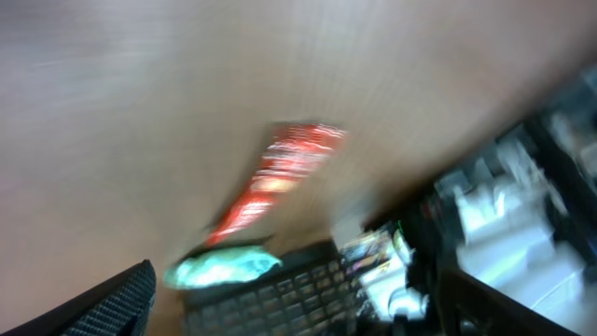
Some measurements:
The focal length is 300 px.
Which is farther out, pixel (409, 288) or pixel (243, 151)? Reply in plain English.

Looking at pixel (409, 288) and pixel (243, 151), the one further back is pixel (409, 288).

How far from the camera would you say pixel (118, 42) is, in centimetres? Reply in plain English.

The distance between the lens and pixel (118, 42) is 8.4 centimetres.

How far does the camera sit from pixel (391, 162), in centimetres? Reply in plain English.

Looking through the camera, pixel (391, 162) is about 29.3 centimetres away.

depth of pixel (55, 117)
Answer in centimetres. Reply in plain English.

Looking through the camera, pixel (55, 117) is about 9.8 centimetres away.

